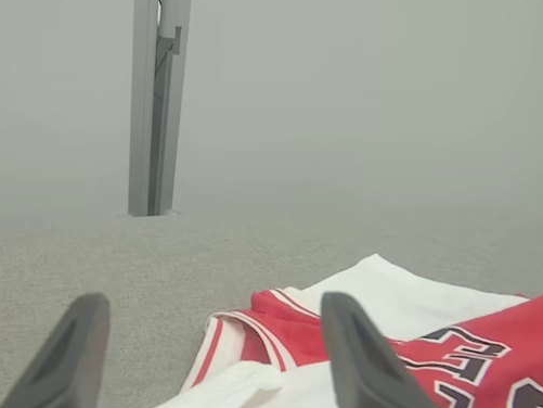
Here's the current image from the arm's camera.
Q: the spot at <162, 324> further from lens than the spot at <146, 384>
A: yes
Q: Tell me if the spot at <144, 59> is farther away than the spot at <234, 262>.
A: yes
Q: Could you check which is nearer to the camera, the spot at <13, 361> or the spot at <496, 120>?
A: Weighing the spot at <13, 361> against the spot at <496, 120> for camera distance, the nearer is the spot at <13, 361>.
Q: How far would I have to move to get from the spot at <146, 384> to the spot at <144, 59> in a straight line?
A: Going straight from the spot at <146, 384> to the spot at <144, 59> covers 523mm.
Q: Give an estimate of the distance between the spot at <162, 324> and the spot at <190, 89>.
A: The spot at <190, 89> lies at a distance from the spot at <162, 324> of about 487mm.
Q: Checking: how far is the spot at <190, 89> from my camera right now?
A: The estimated depth of the spot at <190, 89> from the camera is 735mm.
